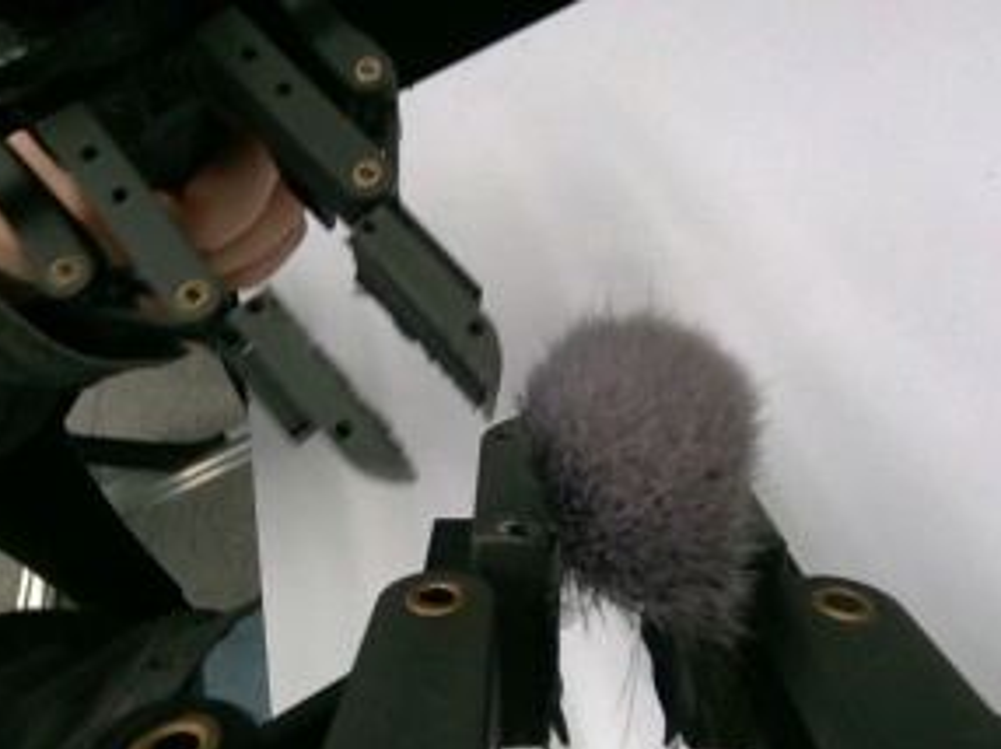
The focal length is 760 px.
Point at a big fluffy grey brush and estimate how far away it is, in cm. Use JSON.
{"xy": [649, 533], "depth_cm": 7.8}
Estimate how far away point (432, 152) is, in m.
0.418
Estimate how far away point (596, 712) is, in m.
0.212
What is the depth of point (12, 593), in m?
1.368
